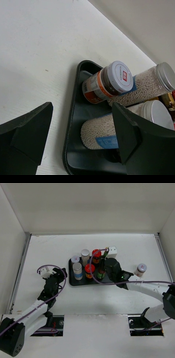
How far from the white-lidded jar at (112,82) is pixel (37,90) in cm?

Looks like 13.4 cm.

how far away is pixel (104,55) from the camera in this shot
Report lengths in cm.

42.1 cm from the camera.

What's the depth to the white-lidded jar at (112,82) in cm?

Around 24.8 cm.

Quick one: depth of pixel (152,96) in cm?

About 28.8 cm.

